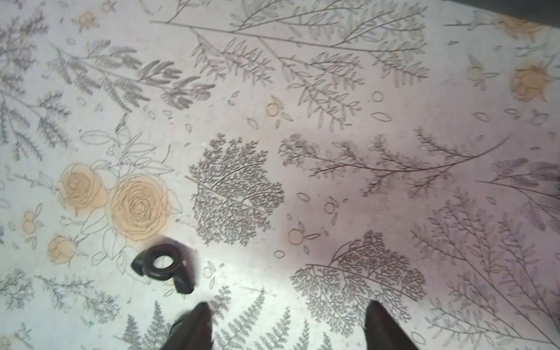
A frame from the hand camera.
The depth of point column 359, row 71 is 0.151 m.
The estimated distance from point column 220, row 232 to point column 310, row 255 is 0.056 m.
The estimated depth of point column 220, row 232 from the camera is 0.160 m.
The scene depth at point column 163, row 195 is 0.164 m.
In this image, the depth of point column 311, row 235 is roughly 0.154 m.
The camera sees point column 385, row 283 at a depth of 0.150 m.
From the look of it, point column 310, row 255 is 0.154 m from the camera.
